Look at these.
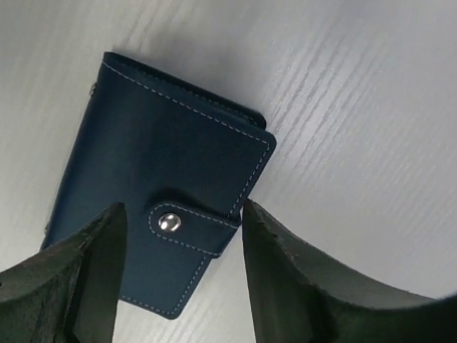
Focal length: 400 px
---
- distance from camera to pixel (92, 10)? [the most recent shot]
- 15.3 cm
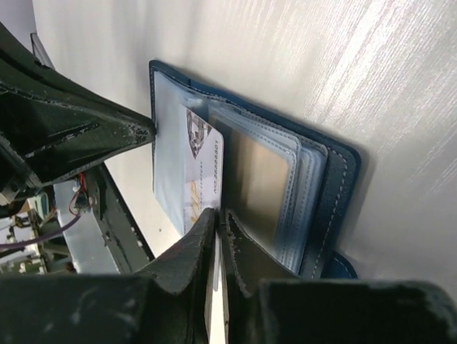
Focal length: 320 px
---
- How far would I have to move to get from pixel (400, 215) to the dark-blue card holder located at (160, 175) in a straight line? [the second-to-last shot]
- 11.5 cm
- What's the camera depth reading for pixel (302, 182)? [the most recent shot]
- 11.5 cm
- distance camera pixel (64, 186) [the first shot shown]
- 17.0 cm
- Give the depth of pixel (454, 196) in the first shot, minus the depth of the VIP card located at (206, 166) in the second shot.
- 3.8 cm
